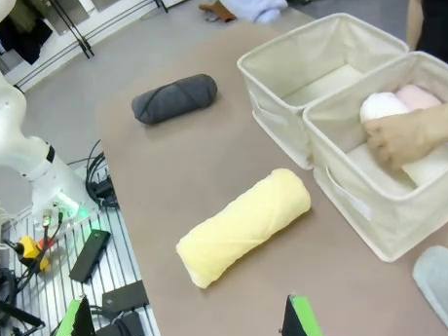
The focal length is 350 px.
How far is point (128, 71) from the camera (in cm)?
311.2
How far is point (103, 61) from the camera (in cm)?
353.5
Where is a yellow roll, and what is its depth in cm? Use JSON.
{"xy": [279, 199], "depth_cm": 51.3}
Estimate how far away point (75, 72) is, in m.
3.725
